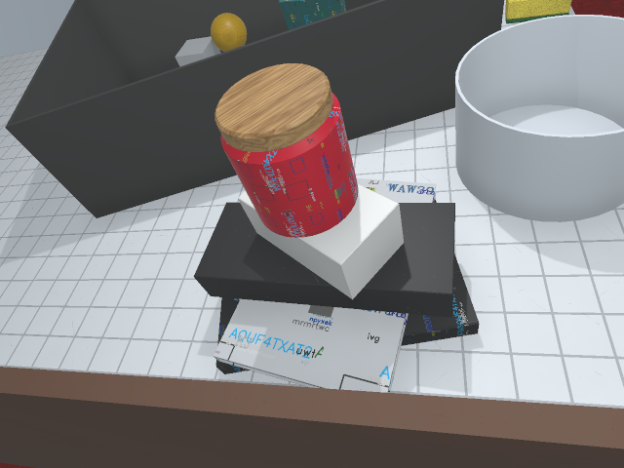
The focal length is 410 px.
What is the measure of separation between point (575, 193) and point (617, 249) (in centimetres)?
6.7

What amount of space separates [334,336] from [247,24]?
0.698m

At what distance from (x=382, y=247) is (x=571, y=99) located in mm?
359

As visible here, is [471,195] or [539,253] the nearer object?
[539,253]

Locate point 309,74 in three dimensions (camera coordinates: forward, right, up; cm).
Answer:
(27.6, -0.2, 10.6)

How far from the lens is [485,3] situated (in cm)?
47.3

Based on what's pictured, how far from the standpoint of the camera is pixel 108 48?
0.814 metres

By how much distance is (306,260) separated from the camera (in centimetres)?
35.9

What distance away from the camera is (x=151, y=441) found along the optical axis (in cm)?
42.3

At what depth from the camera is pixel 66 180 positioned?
1.837ft

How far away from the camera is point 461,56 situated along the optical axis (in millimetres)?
518

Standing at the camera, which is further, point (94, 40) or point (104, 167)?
point (94, 40)

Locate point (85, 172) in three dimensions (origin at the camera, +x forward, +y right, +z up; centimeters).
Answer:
(55.4, -30.4, 8.3)

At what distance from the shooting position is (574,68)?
0.482 m

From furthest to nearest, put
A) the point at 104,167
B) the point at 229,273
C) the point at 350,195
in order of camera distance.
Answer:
the point at 104,167, the point at 229,273, the point at 350,195

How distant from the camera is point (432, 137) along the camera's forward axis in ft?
1.802

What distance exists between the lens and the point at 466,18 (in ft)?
1.583

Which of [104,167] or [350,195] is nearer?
[350,195]

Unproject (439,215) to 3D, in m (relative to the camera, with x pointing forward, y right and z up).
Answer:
(0.375, 0.115, 0.016)

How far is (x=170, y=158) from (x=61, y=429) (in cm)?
34.3

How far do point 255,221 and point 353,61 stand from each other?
0.249 meters

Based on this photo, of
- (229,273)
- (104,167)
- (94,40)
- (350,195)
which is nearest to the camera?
(350,195)

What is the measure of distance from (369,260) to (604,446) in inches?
7.15
